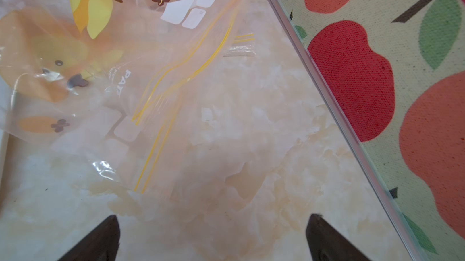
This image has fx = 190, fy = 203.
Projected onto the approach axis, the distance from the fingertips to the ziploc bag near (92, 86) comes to 14.0 cm.
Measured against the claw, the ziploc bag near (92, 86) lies left.
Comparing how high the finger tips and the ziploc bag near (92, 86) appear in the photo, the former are lower.
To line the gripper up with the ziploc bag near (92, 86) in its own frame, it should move 13.3 cm left and 2.1 cm up.
